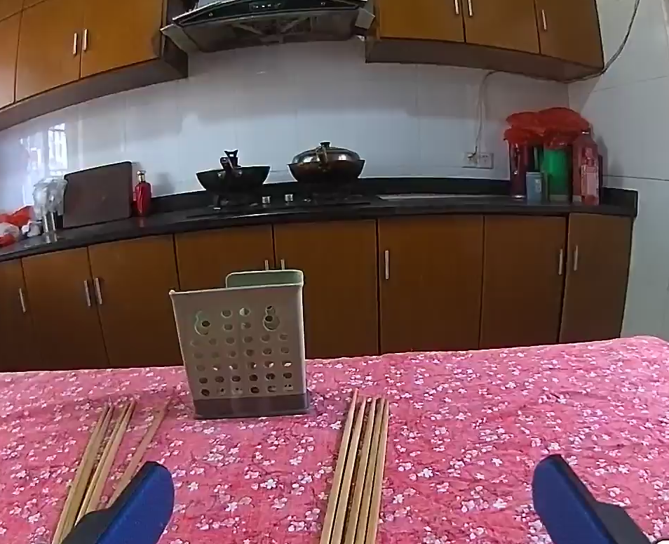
> Which one is less deep in the scene, point (451, 450) or point (66, 521)? Tell me briefly.
Point (66, 521).
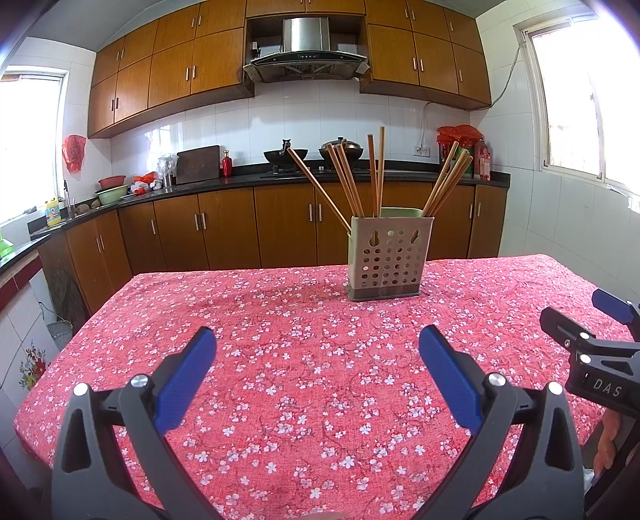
> Which one is less deep in the scene, point (253, 293) or point (327, 171)? Tell me briefly.
Point (253, 293).
